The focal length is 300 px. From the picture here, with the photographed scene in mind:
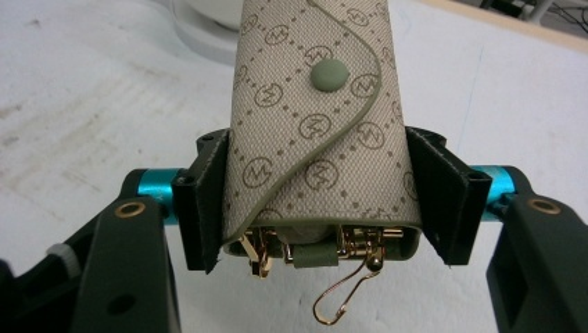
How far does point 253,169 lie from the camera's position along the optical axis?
0.093m

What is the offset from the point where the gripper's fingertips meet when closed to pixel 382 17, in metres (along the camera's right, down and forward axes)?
(0.026, -0.068, 0.006)

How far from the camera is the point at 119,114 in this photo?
7.98 inches

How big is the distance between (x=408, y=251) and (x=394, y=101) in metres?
0.049

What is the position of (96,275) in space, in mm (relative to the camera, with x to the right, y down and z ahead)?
(-36, 20, 55)

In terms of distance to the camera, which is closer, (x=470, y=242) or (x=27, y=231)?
(x=470, y=242)

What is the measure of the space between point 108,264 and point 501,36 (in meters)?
0.380

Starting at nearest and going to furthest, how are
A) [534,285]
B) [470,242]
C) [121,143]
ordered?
[534,285] → [470,242] → [121,143]

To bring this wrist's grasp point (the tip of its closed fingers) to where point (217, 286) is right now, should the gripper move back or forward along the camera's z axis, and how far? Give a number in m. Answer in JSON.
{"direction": "forward", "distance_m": 0.035}

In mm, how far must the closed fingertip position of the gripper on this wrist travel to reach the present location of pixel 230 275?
72

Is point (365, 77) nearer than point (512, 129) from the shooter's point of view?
Yes

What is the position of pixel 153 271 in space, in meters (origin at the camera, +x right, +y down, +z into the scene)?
(-0.026, 0.019, 0.056)

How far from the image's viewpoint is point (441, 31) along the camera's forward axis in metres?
0.301

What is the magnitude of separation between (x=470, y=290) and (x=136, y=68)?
266 millimetres

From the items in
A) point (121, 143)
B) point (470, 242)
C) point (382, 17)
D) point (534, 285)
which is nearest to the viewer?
point (534, 285)

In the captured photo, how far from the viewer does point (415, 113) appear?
23.0 centimetres

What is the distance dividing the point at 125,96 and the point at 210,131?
69 mm

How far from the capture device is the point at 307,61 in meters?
0.102

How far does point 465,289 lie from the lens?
156mm

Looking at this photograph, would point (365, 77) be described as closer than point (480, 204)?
No

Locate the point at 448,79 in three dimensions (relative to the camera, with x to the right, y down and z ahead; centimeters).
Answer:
(13.4, -7.5, 25.7)

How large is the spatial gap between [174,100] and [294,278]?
5.79 inches

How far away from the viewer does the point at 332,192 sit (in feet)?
0.287

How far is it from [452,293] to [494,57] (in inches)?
9.29

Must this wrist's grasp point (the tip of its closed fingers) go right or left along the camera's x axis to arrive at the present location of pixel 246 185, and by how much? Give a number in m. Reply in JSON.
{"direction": "left", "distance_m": 0.023}

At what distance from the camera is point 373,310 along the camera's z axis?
5.78 inches

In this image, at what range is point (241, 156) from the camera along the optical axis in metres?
0.096
